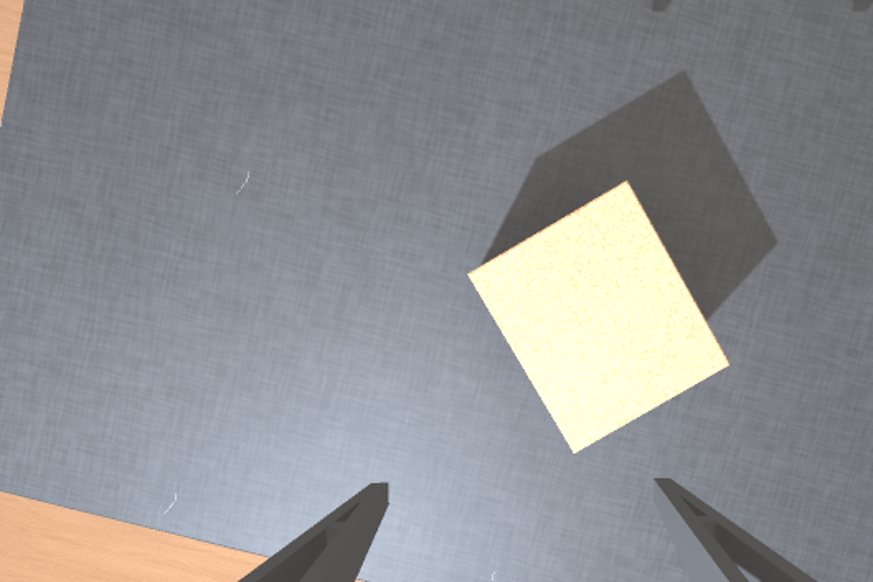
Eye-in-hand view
> I need to line up with the box at x=599, y=317. How far sideways in centimetres?
Right by 3.5cm
> Need to know: does aligning with the spot at x=486, y=131 require a leftward move of the jaws?
Yes
> Move the end effector until it points at the spot at x=221, y=317 — how far in each direction, sideways and vertical in centimetres?
Left by 16.3cm and up by 2.4cm
> How far do I shift left or right to line up with the spot at x=487, y=370 in centimetres?
Left by 1.8cm
